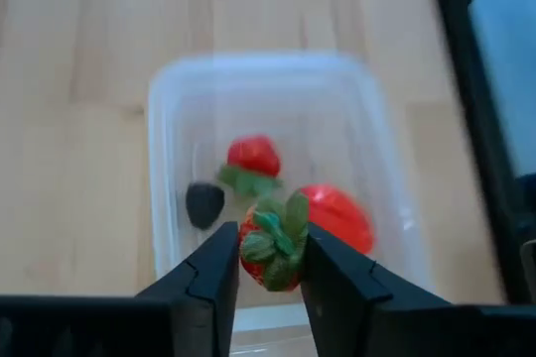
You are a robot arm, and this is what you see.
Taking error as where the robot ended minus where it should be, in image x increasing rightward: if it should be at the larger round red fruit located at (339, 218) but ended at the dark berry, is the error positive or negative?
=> negative
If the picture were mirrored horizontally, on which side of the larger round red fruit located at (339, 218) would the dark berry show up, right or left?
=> right
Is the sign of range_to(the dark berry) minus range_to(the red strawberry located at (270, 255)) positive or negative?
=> positive
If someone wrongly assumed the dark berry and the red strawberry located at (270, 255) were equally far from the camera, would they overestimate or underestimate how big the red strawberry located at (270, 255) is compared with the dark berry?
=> overestimate
